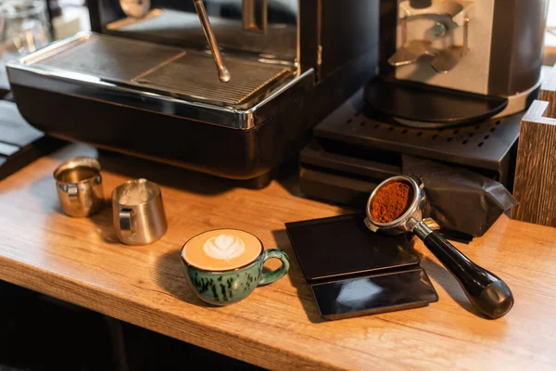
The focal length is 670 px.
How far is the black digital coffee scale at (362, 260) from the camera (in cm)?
75.0
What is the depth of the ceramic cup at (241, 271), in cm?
71.2
